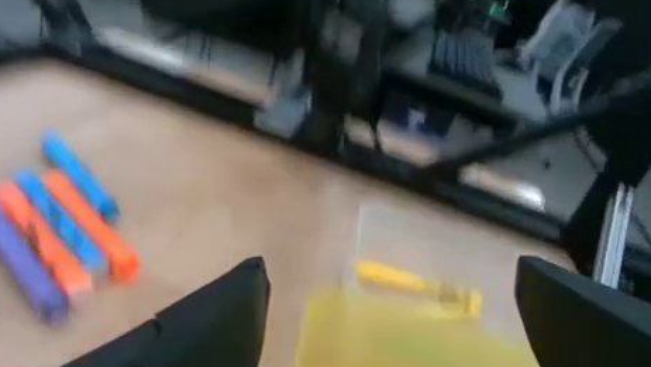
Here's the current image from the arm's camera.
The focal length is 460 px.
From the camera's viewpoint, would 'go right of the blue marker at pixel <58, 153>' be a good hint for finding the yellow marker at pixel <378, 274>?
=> yes
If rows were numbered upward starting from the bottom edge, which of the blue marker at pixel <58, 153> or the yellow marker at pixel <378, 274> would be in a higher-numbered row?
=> the blue marker
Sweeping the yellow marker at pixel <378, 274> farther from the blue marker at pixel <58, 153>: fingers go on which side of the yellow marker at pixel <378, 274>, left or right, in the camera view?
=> left
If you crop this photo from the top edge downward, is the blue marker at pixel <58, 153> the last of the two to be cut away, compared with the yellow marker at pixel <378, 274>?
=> no
